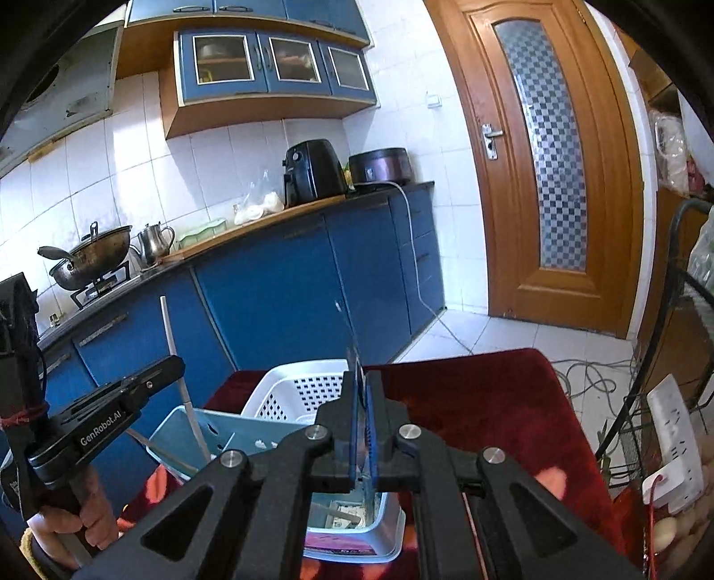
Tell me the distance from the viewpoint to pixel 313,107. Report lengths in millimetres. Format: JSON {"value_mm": 1108}
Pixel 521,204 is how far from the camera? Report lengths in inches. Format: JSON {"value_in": 41.3}
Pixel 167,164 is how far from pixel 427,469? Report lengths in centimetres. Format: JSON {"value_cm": 130.0}
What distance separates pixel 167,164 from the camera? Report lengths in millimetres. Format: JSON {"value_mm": 827}
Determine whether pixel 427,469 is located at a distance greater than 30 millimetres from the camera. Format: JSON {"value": true}
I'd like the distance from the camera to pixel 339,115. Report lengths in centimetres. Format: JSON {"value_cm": 135.9}
